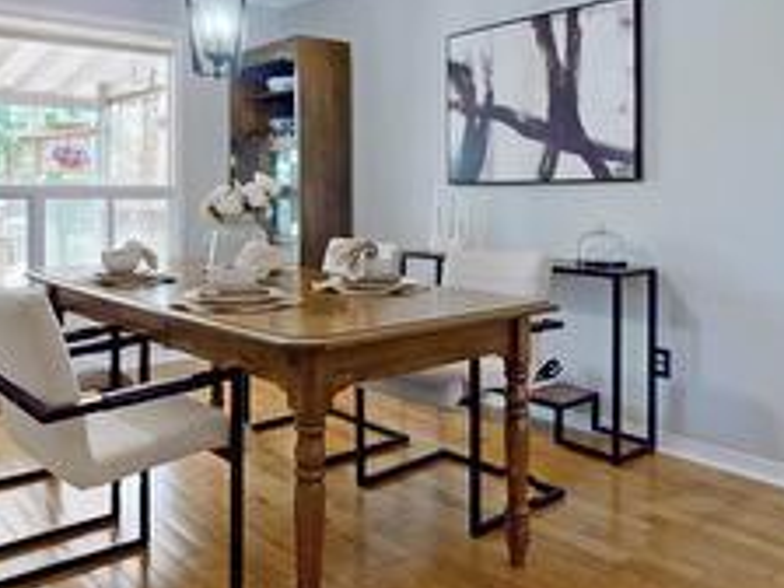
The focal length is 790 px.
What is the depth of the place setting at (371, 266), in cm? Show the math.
Edge pixels: (314, 282), (416, 287)
Real size ≈ 34.8 cm
Apparent size = √((416 − 314)² + (287 − 282)²) = 102 px
Distance = focal length × real size / apparent size = 790 × 34.8 / 102 = 269.5 cm
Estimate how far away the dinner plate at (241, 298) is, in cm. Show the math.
Edge pixels: (183, 300), (286, 298)
Real size ≈ 30.4 cm
Apparent size = √((286 − 183)² + (300 − 298)²) = 103 px
Distance = focal length × real size / apparent size = 790 × 30.4 / 103 = 233.2 cm
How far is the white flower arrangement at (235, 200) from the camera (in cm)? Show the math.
Edge pixels: (205, 198), (275, 198)
Real size ≈ 24.9 cm
Apparent size = 275 − 205 = 70 px
Distance = focal length × real size / apparent size = 790 × 24.9 / 70 = 281.0 cm
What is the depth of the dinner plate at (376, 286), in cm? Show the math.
Edge pixels: (320, 285), (421, 288)
Real size ≈ 33.3 cm
Apparent size = √((421 − 320)² + (288 − 285)²) = 101 px
Distance = focal length × real size / apparent size = 790 × 33.3 / 101 = 260.5 cm
